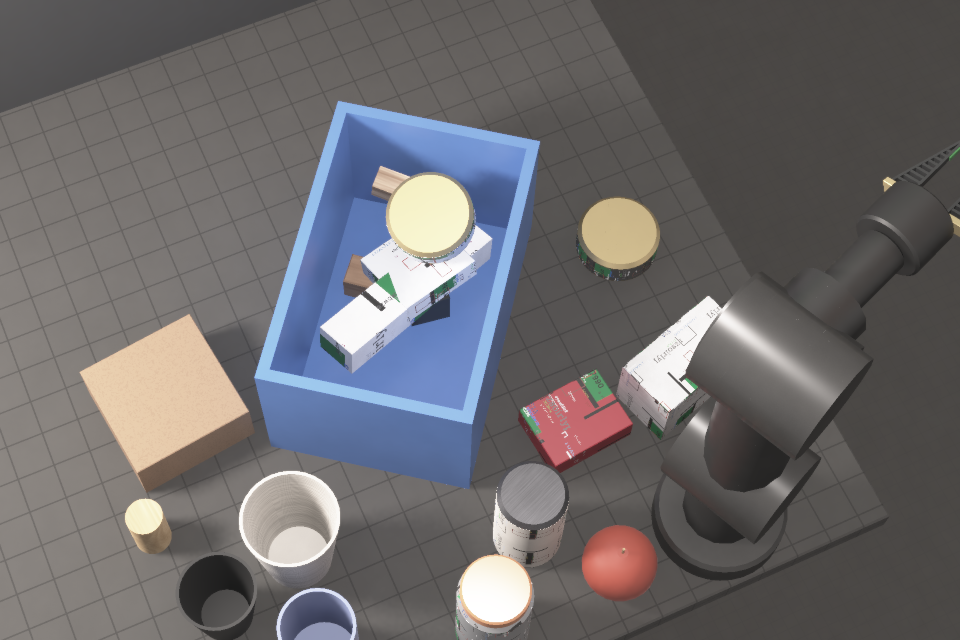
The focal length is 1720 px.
Tell me how far it is between the can seen at (x=430, y=217) and the box seen at (x=664, y=374). Use a full sentence.
The estimated distance from the box seen at (x=664, y=374) to the can seen at (x=430, y=217) is 0.9ft.
Say the depth of the point at (x=294, y=206). Use a full sentence.
The scene depth at the point at (x=294, y=206) is 6.0ft.
Which is at a greater distance from the camera, the cup seen at (x=291, y=527) or the point at (x=881, y=478)? Use a full sentence.
Between the cup seen at (x=291, y=527) and the point at (x=881, y=478), the more distant from the lens is the point at (x=881, y=478).
What is the distance between the point at (x=332, y=250) and the cup seen at (x=291, y=527), measured point to point? Use a full sentence.
The straight-line distance between the point at (x=332, y=250) and the cup seen at (x=291, y=527) is 0.9ft.
